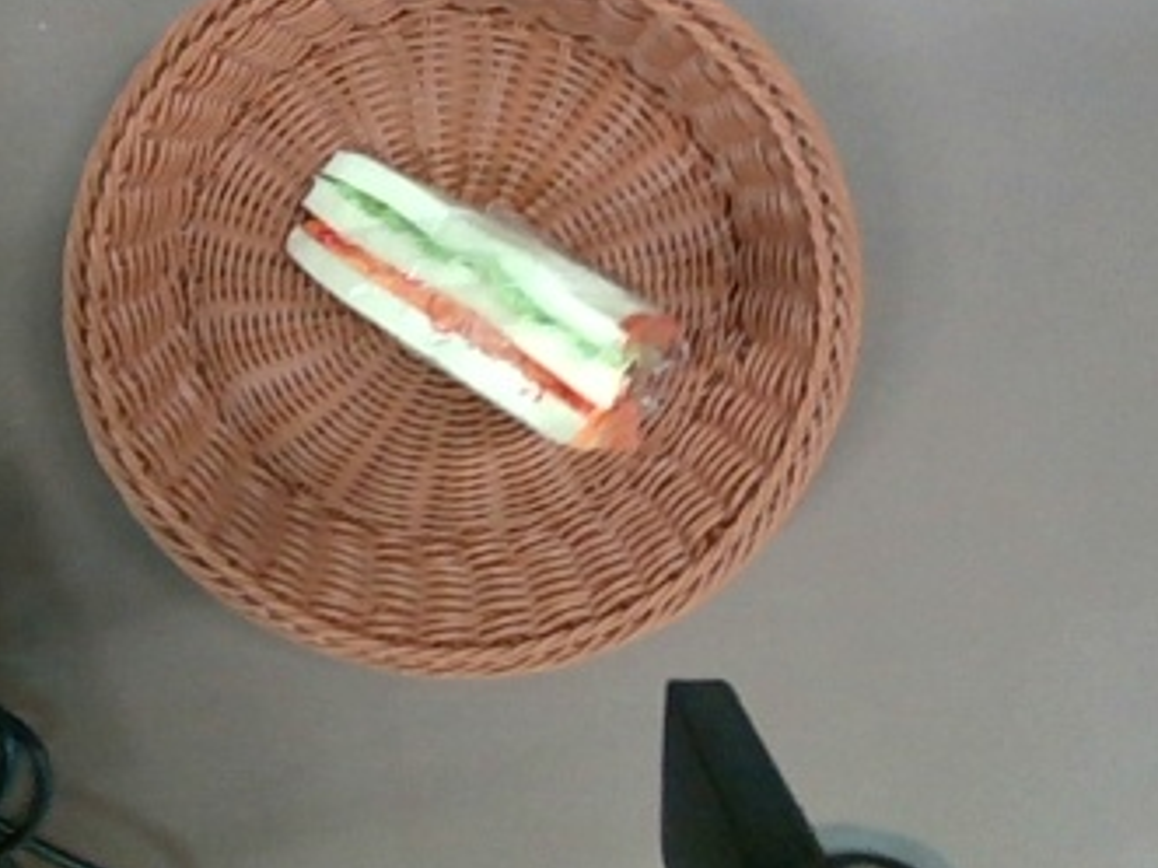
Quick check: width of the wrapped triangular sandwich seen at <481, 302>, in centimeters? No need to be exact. about 6cm
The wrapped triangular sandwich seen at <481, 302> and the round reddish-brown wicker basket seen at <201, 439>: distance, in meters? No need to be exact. about 0.15m
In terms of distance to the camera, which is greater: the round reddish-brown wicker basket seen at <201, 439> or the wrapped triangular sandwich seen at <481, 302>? the round reddish-brown wicker basket
